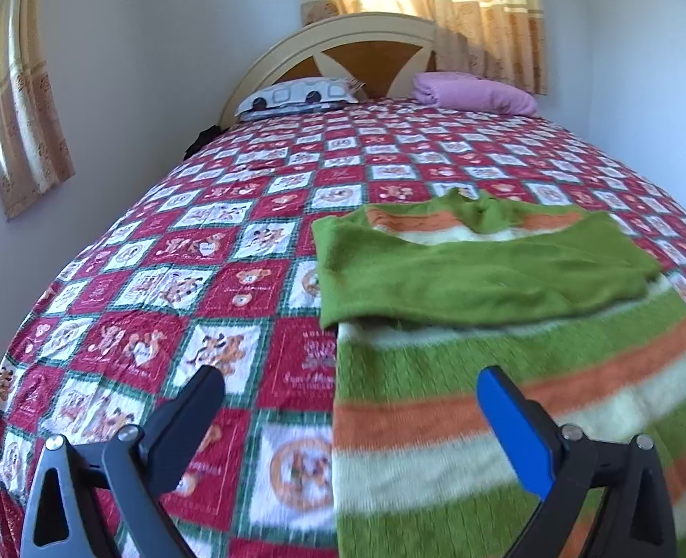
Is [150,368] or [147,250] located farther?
[147,250]

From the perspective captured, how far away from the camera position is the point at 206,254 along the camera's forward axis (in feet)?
1.26

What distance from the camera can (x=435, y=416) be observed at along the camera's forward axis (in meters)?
0.18

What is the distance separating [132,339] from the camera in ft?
0.85

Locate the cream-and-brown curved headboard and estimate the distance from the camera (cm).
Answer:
(370, 50), 133.7 cm

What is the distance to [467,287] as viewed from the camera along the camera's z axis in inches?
10.00

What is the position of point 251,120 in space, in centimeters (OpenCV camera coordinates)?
(-45.7, -78.6, 131.9)

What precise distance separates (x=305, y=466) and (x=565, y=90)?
2.35 m

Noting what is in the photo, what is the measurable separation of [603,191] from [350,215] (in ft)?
1.83

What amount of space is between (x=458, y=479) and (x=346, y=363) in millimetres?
113

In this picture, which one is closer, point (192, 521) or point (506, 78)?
point (192, 521)

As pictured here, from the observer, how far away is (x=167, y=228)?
0.46 m

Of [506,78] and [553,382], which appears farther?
[506,78]

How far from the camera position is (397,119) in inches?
38.19

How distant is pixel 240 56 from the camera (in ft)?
4.57

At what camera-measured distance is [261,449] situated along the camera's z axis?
0.18 m

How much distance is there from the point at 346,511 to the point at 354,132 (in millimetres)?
878

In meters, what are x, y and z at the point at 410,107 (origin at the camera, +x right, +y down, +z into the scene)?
(0.290, -0.738, 1.145)
